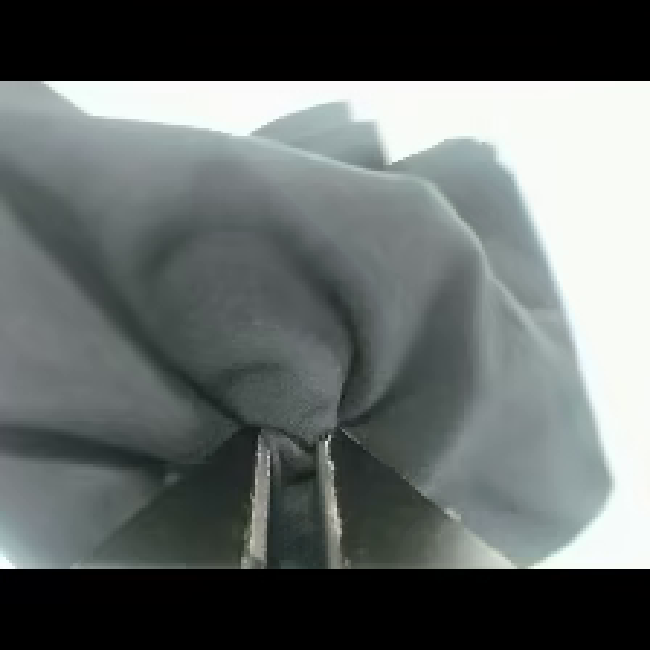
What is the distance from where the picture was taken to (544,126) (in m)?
0.330

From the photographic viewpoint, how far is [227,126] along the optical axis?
280mm

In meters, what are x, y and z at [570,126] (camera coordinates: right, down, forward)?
(0.128, -0.101, 0.335)

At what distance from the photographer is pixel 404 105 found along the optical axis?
305mm

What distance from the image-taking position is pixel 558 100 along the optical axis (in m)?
0.330

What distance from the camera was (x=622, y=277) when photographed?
0.362m

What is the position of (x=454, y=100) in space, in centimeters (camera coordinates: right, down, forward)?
(6.8, -10.6, 31.3)

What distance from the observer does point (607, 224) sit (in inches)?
13.90

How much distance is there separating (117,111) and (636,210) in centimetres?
25.9

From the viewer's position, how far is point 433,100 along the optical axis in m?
0.309

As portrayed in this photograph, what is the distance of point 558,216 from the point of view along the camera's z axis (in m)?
0.343

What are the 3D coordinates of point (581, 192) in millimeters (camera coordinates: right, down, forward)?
(138, -71, 344)

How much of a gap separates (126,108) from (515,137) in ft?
0.583

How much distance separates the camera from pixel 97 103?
259 millimetres
